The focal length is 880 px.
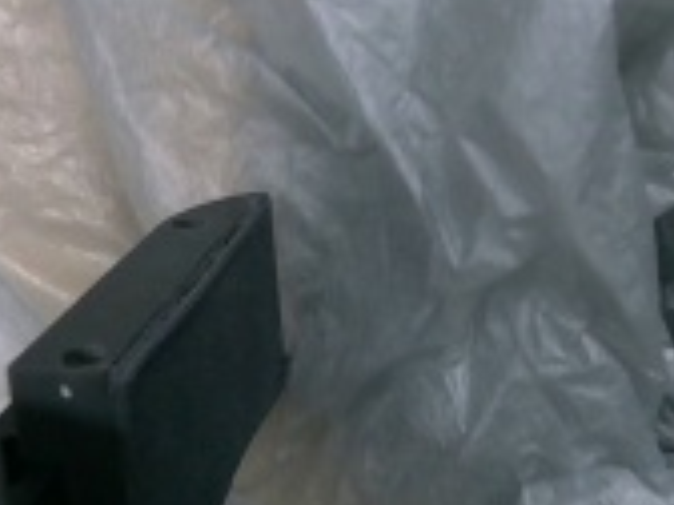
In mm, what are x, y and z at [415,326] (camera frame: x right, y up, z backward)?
(9, -8, -95)

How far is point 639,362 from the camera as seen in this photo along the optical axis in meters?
0.09

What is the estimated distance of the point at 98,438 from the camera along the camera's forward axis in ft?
0.22

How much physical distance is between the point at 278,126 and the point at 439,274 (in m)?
0.03

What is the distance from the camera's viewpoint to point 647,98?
0.09 m

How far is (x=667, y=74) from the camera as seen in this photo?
0.306 feet

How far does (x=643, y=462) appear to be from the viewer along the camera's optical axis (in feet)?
0.27

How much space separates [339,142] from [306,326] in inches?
0.83

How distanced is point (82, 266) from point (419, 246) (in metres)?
0.04

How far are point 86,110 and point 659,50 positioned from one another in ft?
0.24

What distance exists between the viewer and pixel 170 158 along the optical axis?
111mm

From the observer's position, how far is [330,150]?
101 millimetres

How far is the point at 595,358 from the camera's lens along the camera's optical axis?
8.7 centimetres

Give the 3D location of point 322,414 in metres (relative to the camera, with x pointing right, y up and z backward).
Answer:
(-0.001, -0.018, -0.100)

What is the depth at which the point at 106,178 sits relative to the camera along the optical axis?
11.4 cm

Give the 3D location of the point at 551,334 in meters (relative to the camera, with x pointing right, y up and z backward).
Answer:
(0.022, -0.009, -0.089)

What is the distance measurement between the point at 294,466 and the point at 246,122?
4.1 centimetres

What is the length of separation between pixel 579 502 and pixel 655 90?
0.05 meters
